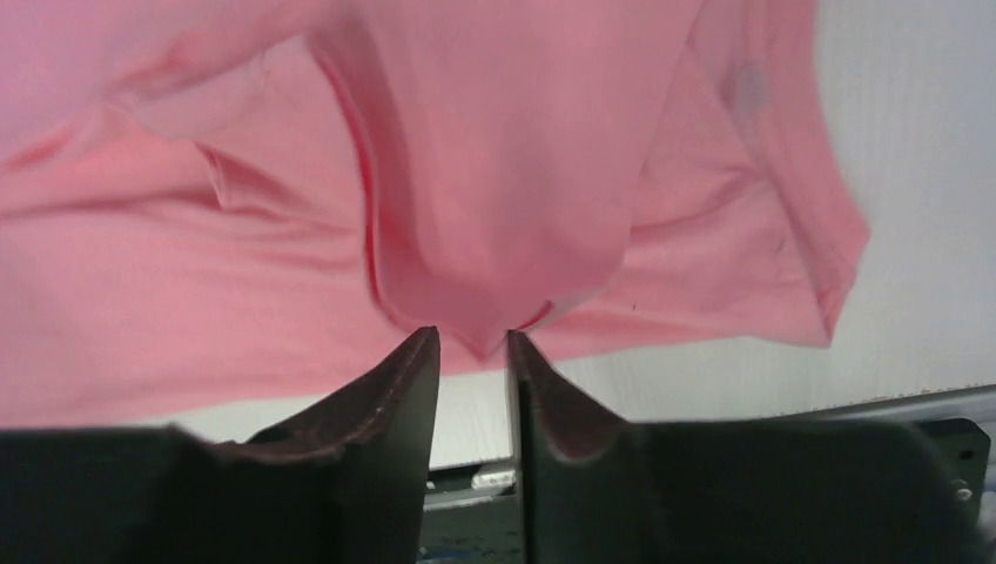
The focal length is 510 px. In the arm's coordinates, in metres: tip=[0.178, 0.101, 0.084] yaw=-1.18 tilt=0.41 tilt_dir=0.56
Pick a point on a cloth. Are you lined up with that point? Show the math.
Cloth: at (313, 175)
Going straight down, the gripper lands at: (492, 247)
Gap right in the picture ≈ -0.070 m
Gap up in the picture ≈ 0.032 m
Picture right, in the arm's axes = (cos(yaw), sin(yaw)) = (cos(-1.18), sin(-1.18)) = (0.381, -0.925)
Picture up, in the arm's axes = (-sin(yaw), cos(yaw)) = (0.925, 0.381)
Move = gap right × picture right + gap up × picture up = -0.070 × (0.381, -0.925) + 0.032 × (0.925, 0.381) = (0.003, 0.077) m
Goal = tip + move = (0.178, 0.101) + (0.003, 0.077) = (0.181, 0.178) m
Distance to move = √(0.003² + 0.077²) = 0.077 m
Lined up (within 0.02 m)? 0.077 ≥ 0.02, so no
